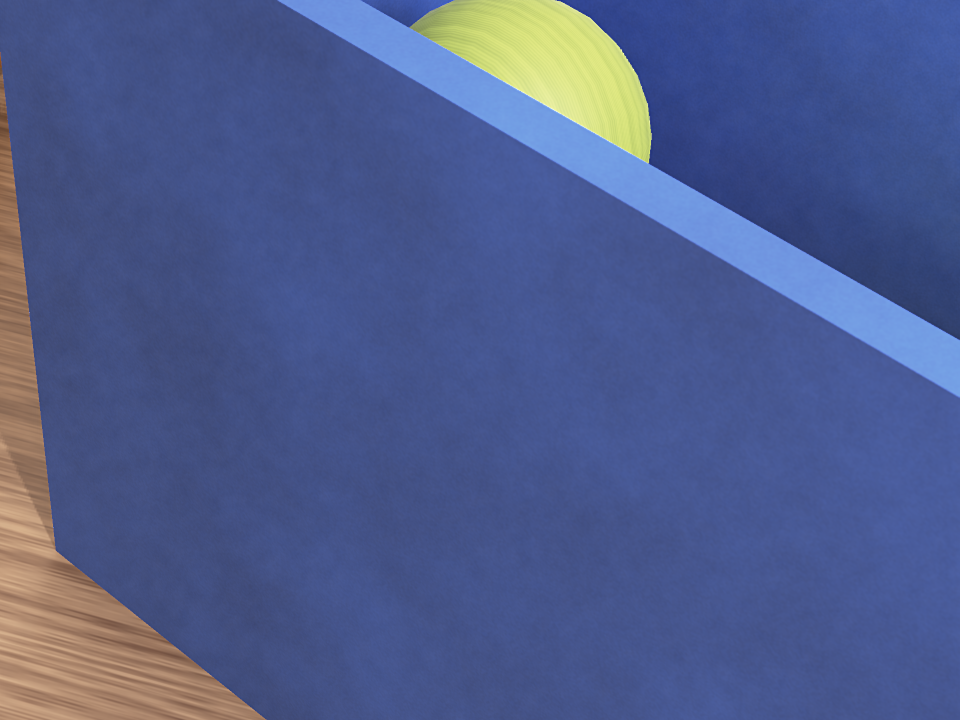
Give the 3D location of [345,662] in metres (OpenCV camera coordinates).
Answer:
(-0.031, 0.071, 0.444)

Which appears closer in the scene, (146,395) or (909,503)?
(909,503)

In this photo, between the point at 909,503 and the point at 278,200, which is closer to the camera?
the point at 909,503

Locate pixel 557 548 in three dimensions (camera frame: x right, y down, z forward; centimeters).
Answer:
(1.5, 3.6, 36.3)

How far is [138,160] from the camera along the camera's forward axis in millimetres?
391

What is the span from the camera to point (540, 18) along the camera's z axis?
43.6 cm

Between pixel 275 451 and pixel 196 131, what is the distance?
0.258ft

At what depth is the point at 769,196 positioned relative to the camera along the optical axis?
1.779 feet

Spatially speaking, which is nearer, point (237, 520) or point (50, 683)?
point (237, 520)

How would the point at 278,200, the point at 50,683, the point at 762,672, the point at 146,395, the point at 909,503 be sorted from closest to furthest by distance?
the point at 909,503
the point at 762,672
the point at 278,200
the point at 146,395
the point at 50,683

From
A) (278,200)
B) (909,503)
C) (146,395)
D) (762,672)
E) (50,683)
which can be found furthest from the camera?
(50,683)

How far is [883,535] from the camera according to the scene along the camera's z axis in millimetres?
302

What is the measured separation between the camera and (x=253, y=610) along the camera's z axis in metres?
0.461

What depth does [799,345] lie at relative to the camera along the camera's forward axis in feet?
0.961

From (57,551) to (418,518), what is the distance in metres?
0.168

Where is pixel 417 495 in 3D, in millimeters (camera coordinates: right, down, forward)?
(-13, 28, 386)

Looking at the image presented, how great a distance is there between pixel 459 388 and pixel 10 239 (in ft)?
0.970

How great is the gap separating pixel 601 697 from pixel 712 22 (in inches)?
8.62

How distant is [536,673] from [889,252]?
19.1 cm

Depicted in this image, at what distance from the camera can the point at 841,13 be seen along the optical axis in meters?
0.493

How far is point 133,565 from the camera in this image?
493 millimetres

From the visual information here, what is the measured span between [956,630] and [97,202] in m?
0.207

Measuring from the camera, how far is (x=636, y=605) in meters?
0.356
